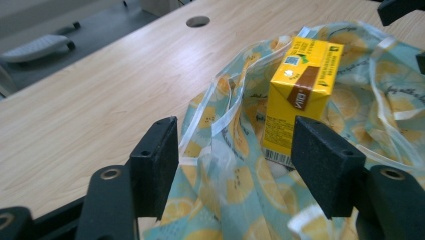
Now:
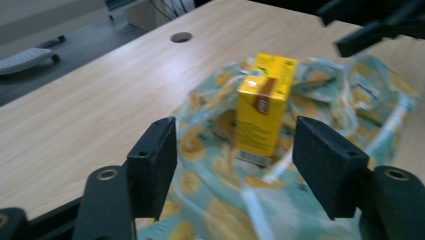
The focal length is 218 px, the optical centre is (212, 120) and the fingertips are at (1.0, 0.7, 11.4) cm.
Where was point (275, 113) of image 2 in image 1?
[314, 109]
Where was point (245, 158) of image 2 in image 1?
[269, 157]
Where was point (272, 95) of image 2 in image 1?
[312, 87]
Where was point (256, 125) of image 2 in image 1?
[287, 122]
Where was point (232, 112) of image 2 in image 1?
[257, 104]
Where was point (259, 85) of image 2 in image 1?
[296, 75]
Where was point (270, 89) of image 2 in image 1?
[310, 80]
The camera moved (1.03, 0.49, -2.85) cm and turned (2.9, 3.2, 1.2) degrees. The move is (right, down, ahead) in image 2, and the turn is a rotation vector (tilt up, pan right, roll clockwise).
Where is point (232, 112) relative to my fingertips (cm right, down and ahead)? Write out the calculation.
Match in image 1: (257, 104)
Lens distortion: small, but there's too little parallax to triangulate reliably
Depth ≈ 26.3 cm
Right of the camera = (x − centre x) × depth / focal length = (232 − 212) × 26.3 / 218 = 2.4 cm
Down from the camera = (y − centre y) × depth / focal length = (112 − 120) × 26.3 / 218 = -1.0 cm
From the fingertips = (right, down, depth) − fingertips = (2.4, -1.0, 26.3) − (1.0, 0.7, 11.4) = (1.4, -1.7, 14.9) cm
Between the fingers? no
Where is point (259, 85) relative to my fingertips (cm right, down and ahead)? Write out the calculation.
Match in image 1: (296, 75)
Lens distortion: small
With the camera's turn undone = (296, 75) rotated by (-2.9, -3.2, -1.2) degrees = (281, 86)
Disparity in x = 281 − 259 = 22 px
Pixels from centre = 281 − 212 = 69 px
Depth = (focal length × move right − pixels from centre × move ahead) / disparity = (218 × 1.03 − 69 × (-2.85)) / 22 = (224.54 − (-196.65)) / 22 = 421.19 / 22 = 19.1 cm
Right of the camera = (x − centre x) × depth / focal length = (259 − 212) × 19.1 / 218 = 4.1 cm
Down from the camera = (y − centre y) × depth / focal length = (85 − 120) × 19.1 / 218 = -3.1 cm
From the fingertips = (right, down, depth) − fingertips = (4.1, -3.1, 19.1) − (1.0, 0.7, 11.4) = (3.1, -3.8, 7.7) cm
Between the fingers? no
